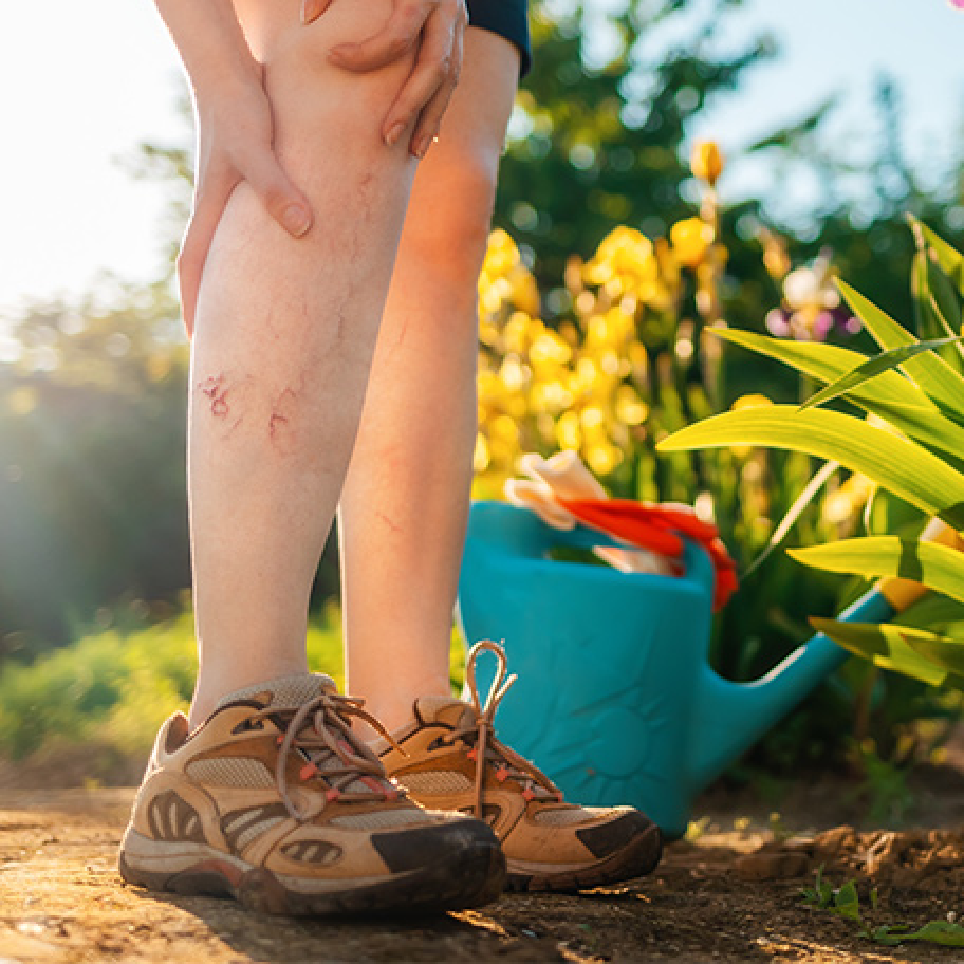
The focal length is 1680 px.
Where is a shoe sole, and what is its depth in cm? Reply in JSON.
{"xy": [280, 899], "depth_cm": 107.5}
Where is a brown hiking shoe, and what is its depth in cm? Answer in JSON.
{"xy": [297, 814], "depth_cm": 111.0}
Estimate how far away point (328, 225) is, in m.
1.167
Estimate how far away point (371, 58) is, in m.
1.174
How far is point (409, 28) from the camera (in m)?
1.179
